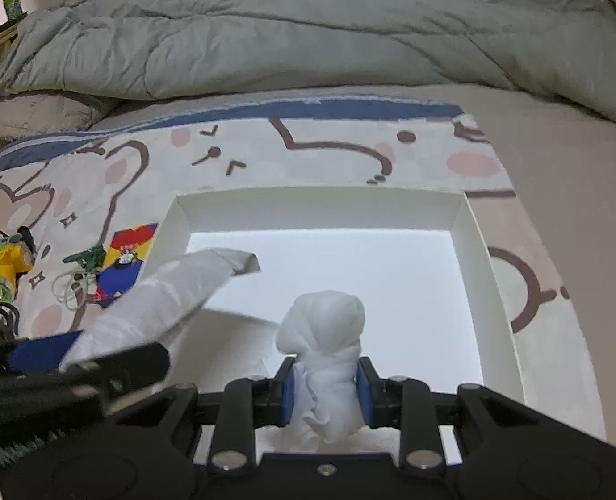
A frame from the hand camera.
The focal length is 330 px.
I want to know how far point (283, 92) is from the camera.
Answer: 21.1 in
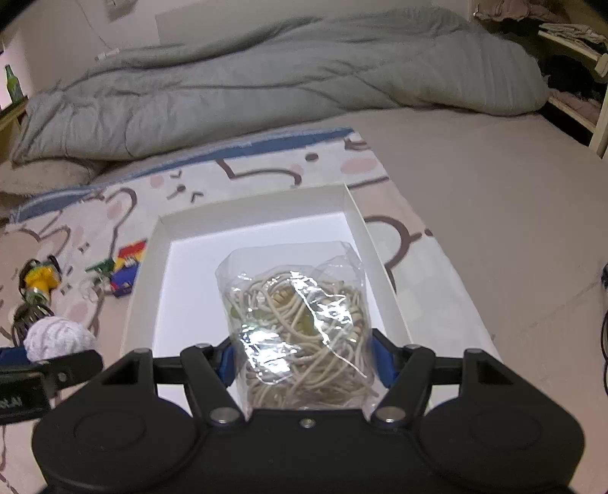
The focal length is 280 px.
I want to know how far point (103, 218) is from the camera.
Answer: 17.3 in
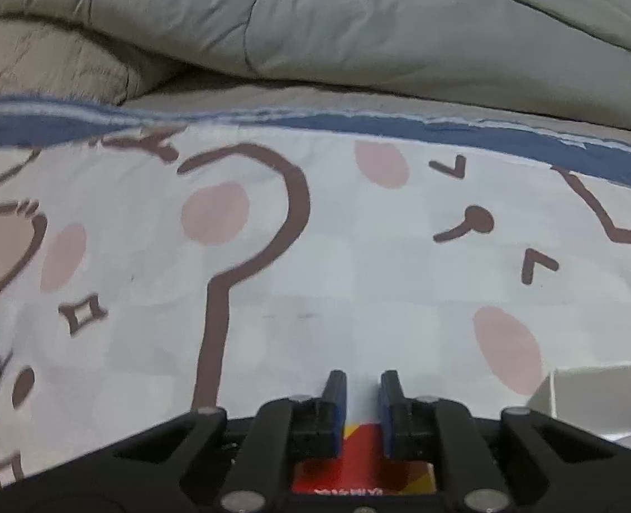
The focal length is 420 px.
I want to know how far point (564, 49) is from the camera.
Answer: 13.9 in
